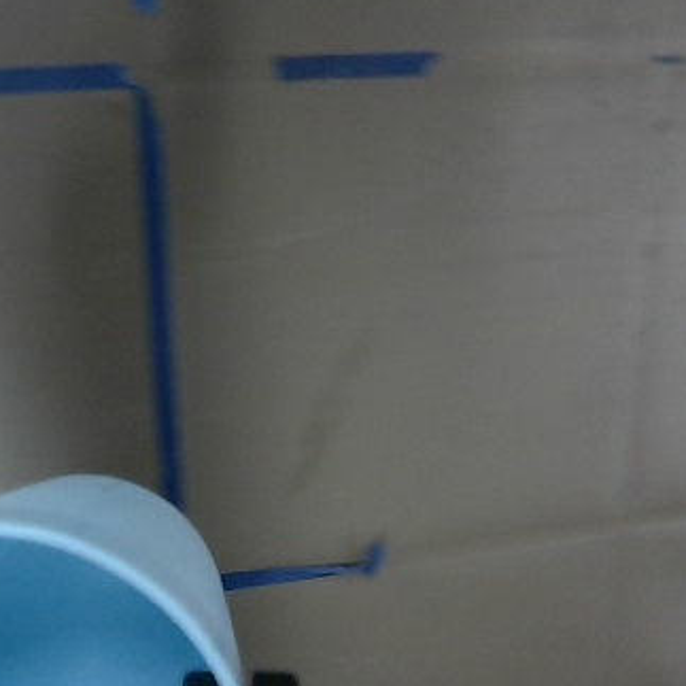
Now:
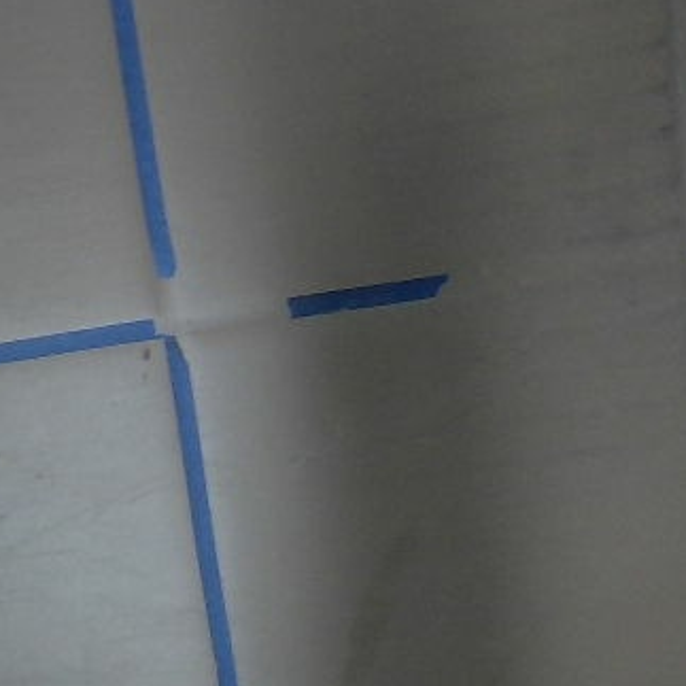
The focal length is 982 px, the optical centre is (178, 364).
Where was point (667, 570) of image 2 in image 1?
[590, 373]
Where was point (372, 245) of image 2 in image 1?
[370, 8]
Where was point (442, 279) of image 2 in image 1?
[432, 56]
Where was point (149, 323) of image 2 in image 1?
[120, 69]
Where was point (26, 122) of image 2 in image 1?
out of view
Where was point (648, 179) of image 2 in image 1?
out of view
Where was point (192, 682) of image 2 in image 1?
hidden
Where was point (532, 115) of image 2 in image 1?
out of view
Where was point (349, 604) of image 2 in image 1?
[299, 403]
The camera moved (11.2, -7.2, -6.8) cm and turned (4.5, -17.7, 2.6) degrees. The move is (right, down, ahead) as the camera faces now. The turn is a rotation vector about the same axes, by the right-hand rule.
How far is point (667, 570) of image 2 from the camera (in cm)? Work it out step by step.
Same point in image 1: (590, 373)
Lens distortion: small
Corrected for the turn = (590, 373) rotated by (-4.5, 17.7, -2.6) degrees = (1020, 430)
Shift in x = 1020 - 667 = 353 px
Pixels from centre = 1020 - 178 = 842 px
Depth = (focal length * move right - pixels from centre * move ahead) / shift = (982 * 11.2 - 842 * (-6.8)) / 353 = (10998.4 - (-5725.6)) / 353 = 16724 / 353 = 47.4 cm
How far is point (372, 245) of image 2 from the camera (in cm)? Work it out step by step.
Same point in image 1: (370, 8)
Lens distortion: small
Corrected for the turn = (370, 8) rotated by (-4.5, 17.7, -2.6) degrees = (689, 42)
Shift in x = 689 - 372 = 317 px
Pixels from centre = 689 - 178 = 511 px
Depth = (focal length * move right - pixels from centre * move ahead) / shift = (982 * 11.2 - 511 * (-6.8)) / 317 = (10998.4 - (-3474.8)) / 317 = 14473.2 / 317 = 45.7 cm
